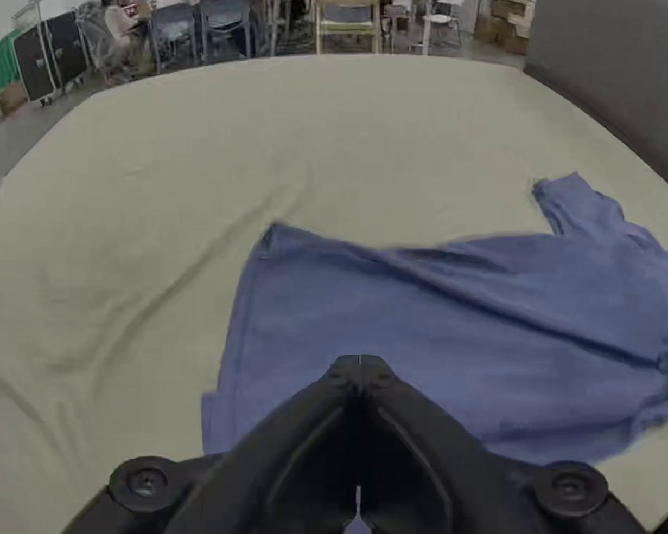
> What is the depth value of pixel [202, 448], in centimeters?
That's 24 cm.
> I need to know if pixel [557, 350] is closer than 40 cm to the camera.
yes
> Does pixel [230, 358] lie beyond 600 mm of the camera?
no
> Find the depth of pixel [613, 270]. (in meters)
Estimated at 0.32 m.
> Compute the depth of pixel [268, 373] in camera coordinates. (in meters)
It's roughly 0.29 m from the lens.
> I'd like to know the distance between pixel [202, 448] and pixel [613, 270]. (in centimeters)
Estimated: 54 cm.
